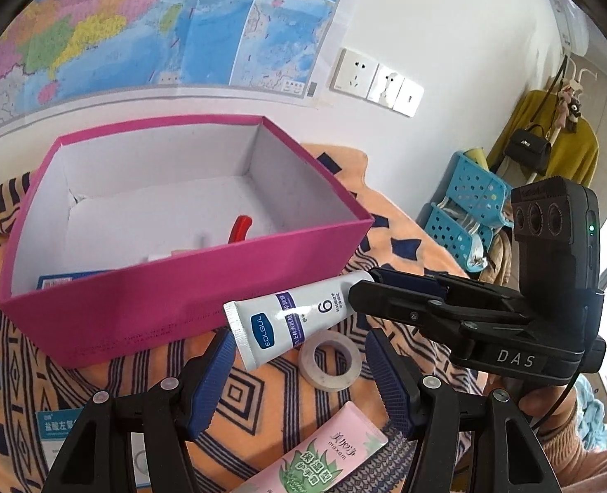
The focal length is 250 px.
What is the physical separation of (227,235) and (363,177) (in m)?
0.356

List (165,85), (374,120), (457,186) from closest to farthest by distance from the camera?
(165,85)
(374,120)
(457,186)

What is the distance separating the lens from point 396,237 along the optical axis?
1.330 feet

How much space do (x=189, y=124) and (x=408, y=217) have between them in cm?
41.9

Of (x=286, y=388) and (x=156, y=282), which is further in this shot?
(x=286, y=388)

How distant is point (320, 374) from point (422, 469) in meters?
0.168

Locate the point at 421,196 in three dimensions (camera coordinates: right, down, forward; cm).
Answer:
(40.0, -17.8, 79.1)

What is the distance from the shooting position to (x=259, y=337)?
0.118 meters

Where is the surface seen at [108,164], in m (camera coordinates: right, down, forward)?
(-0.250, -0.113, 0.244)

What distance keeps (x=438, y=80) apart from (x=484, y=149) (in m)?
0.543

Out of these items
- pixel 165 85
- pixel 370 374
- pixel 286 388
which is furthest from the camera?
pixel 165 85

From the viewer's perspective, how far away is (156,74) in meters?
0.239

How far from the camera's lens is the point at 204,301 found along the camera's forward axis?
16.7 cm

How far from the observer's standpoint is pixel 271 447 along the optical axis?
14.5 cm

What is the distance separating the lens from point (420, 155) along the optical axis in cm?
63.7

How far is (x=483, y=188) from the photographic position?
2.170ft

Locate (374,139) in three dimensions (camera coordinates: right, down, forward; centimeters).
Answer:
(15.8, -24.3, 52.2)

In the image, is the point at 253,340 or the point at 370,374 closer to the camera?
the point at 253,340

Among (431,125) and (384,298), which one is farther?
(431,125)

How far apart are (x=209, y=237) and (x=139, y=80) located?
24.6 cm

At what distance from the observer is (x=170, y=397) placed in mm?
62

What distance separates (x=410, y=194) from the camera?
750 millimetres

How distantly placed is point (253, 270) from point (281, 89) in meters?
0.325
